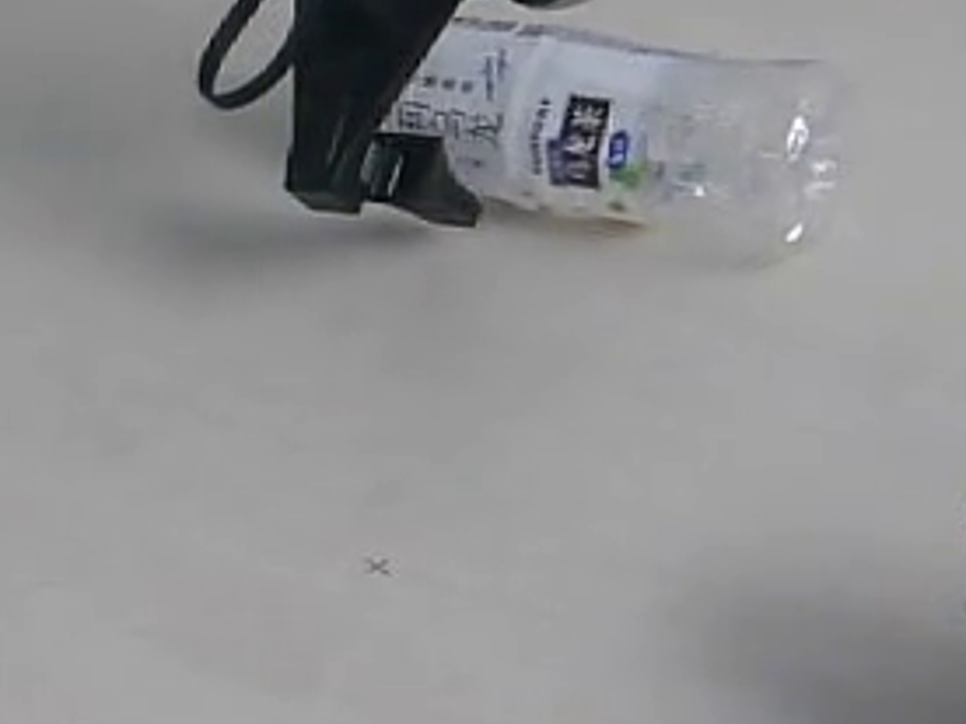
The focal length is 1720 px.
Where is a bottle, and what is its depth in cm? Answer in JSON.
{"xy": [558, 120], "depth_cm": 58.6}
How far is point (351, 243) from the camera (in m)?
0.65
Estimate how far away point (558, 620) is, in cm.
50.2
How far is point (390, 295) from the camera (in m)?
0.62
